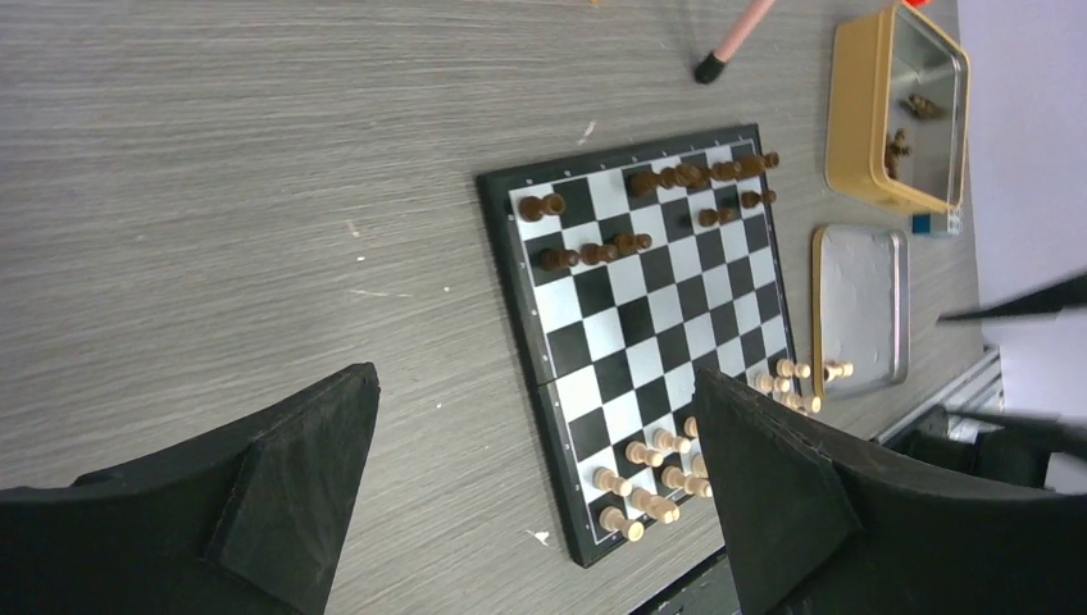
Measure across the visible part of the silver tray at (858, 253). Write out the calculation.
Real size ≈ 18.5 cm
Edges: (860, 227), (860, 392)
Apparent size = 392 - 227 = 165 px
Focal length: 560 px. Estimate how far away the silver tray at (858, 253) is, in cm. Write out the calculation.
Depth = focal length × real size / apparent size = 560 × 18.5 / 165 = 62.8 cm
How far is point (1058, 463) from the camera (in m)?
0.54
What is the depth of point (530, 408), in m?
0.39
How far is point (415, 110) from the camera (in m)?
0.34
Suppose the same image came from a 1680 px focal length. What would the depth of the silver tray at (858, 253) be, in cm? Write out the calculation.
Depth = focal length × real size / apparent size = 1680 × 18.5 / 165 = 188.4 cm
